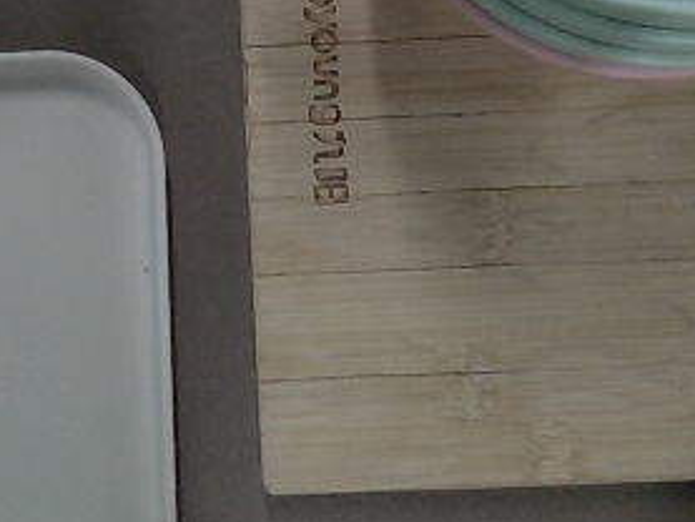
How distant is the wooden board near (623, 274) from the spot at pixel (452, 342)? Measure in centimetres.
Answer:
5.3 cm
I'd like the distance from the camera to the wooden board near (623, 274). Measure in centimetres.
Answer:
34.7 cm
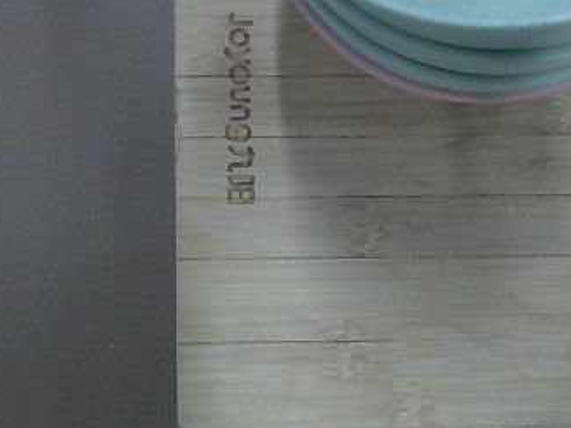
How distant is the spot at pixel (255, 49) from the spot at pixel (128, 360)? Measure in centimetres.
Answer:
12.8 cm
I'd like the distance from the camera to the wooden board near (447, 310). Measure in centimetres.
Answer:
29.5 cm
